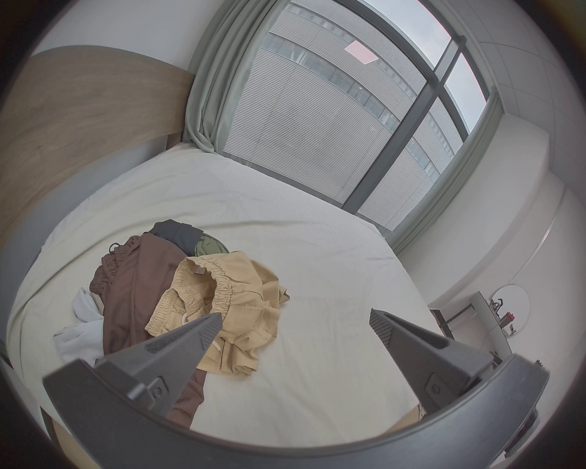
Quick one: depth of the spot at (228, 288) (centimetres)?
25.4 centimetres

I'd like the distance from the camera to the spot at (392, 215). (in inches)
64.7 inches

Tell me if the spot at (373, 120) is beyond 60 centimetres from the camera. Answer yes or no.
yes

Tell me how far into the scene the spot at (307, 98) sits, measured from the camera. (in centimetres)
94.4 centimetres

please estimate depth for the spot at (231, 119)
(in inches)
35.3 inches

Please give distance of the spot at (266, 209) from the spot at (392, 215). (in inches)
61.4 inches

